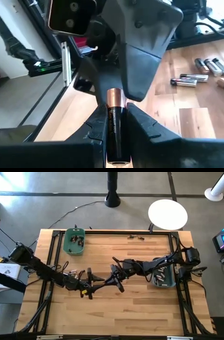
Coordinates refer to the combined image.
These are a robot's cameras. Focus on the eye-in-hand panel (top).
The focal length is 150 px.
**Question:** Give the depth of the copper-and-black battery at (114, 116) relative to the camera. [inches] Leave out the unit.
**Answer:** 3.8

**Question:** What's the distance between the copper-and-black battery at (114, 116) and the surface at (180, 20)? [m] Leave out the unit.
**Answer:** 0.088

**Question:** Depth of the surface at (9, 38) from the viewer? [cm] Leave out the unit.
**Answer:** 55.1

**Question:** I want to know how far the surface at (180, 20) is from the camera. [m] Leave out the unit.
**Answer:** 0.117

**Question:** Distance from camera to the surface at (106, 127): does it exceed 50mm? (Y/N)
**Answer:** Y.

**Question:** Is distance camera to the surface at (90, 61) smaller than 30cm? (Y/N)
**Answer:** Y.

